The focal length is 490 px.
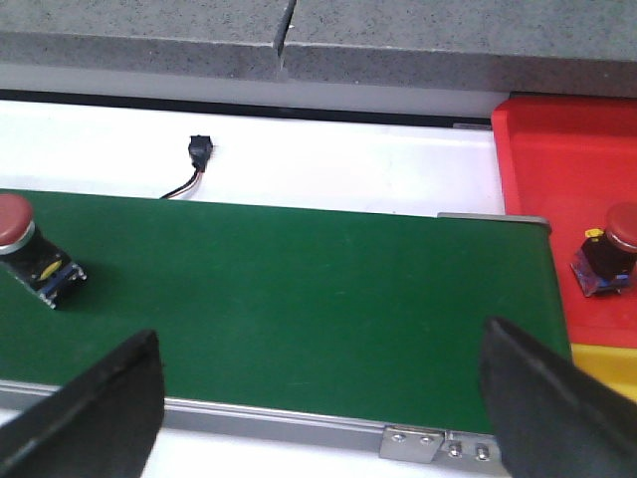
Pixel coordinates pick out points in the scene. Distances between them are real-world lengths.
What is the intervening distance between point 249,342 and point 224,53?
0.926 feet

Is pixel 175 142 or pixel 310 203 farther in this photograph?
pixel 175 142

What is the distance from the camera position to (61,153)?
50.9cm

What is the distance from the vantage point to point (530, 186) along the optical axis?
0.45 metres

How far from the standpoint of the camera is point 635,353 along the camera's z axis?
1.088 feet

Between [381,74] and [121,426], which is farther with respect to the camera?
[381,74]

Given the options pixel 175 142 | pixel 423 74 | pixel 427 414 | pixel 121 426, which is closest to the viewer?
pixel 121 426

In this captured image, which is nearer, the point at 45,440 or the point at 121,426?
the point at 45,440

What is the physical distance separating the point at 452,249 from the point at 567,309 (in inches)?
4.68

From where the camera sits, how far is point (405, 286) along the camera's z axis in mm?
325

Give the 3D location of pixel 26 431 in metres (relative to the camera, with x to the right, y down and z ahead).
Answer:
(-0.043, 0.030, 0.073)

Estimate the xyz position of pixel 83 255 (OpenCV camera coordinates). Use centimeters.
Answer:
(-16.4, 2.0, 34.9)

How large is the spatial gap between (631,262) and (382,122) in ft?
0.87

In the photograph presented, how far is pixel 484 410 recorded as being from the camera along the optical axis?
27.7 cm

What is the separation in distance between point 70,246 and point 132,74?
234 millimetres

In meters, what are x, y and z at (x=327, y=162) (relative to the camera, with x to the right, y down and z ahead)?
(0.012, -0.064, 0.486)

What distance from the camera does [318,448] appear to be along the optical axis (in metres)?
0.33

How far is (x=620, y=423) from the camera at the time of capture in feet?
0.23

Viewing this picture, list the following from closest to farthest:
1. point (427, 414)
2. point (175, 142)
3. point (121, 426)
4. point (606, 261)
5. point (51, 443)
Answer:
point (51, 443)
point (121, 426)
point (427, 414)
point (606, 261)
point (175, 142)

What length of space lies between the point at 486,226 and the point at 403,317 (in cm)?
9.4

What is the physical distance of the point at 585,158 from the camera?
18.47 inches

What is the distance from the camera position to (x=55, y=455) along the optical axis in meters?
0.07

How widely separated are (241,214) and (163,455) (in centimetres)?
17.3
